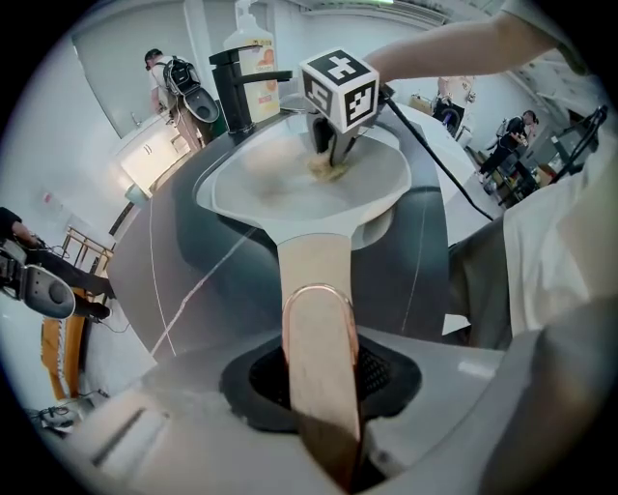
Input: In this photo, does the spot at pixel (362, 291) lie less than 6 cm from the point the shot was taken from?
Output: nope
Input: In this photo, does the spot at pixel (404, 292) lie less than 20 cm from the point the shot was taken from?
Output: yep
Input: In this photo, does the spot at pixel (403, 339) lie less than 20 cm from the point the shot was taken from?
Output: yep
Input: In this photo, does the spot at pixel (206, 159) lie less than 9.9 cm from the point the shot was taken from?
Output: nope
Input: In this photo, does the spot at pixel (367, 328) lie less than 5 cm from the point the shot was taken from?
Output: nope
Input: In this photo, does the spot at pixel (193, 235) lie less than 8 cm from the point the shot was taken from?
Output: nope
